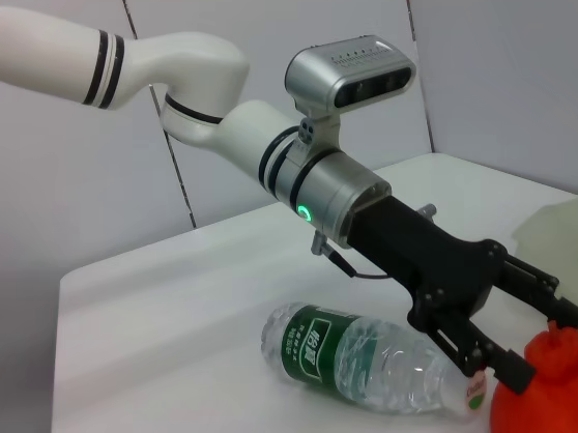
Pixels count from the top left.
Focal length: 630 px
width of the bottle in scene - 63 mm
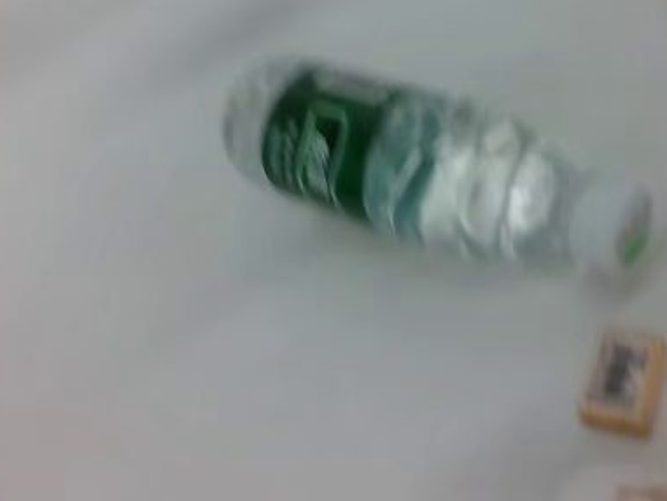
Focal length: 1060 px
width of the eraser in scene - 23 mm
